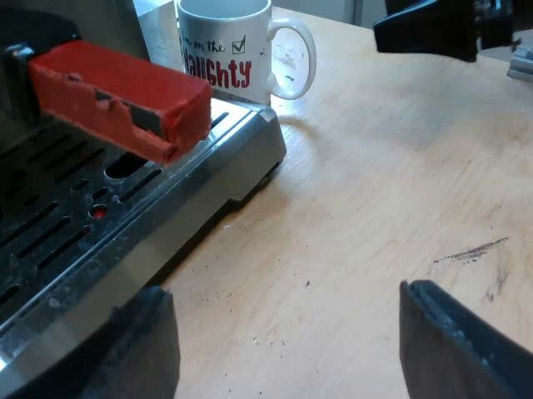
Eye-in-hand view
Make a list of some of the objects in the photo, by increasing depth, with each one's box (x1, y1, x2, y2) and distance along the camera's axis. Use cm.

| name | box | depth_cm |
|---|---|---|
| silver espresso machine | [0, 0, 286, 398] | 28.9 |
| white mug | [177, 0, 316, 105] | 41.9 |

